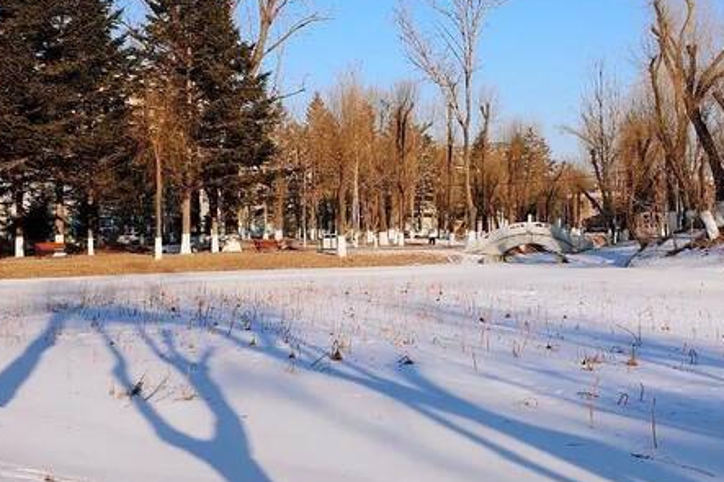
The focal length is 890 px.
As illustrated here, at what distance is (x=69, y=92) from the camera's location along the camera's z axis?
39.0 m

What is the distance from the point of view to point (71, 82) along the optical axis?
4099cm

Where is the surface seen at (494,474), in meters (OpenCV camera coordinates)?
(0.84, 1.49, 5.66)

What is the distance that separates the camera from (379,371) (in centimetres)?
893

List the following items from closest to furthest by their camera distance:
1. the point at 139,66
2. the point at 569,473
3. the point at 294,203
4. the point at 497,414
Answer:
1. the point at 569,473
2. the point at 497,414
3. the point at 139,66
4. the point at 294,203

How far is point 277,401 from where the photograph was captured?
7819mm

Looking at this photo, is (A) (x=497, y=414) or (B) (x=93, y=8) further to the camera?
(B) (x=93, y=8)

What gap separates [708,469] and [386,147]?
62481 millimetres

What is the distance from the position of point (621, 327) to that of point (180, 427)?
7.48 meters

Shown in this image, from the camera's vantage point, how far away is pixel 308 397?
7891mm

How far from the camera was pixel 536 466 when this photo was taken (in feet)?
19.0

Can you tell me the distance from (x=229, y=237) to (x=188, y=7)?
11575 mm

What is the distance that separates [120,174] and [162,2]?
334 inches

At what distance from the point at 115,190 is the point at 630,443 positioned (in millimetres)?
38766

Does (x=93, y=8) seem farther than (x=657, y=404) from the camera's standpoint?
Yes

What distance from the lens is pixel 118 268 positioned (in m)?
31.5

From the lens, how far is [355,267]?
105 ft

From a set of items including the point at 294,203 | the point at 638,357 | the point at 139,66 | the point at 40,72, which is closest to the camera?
the point at 638,357

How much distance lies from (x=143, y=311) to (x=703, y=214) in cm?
2028

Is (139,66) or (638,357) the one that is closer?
(638,357)

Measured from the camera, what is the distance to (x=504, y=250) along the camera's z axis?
4021cm

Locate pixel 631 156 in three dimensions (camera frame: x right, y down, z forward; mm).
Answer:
(16815, -5299, 54712)

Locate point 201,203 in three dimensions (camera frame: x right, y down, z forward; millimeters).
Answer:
(-9008, -2129, 51069)
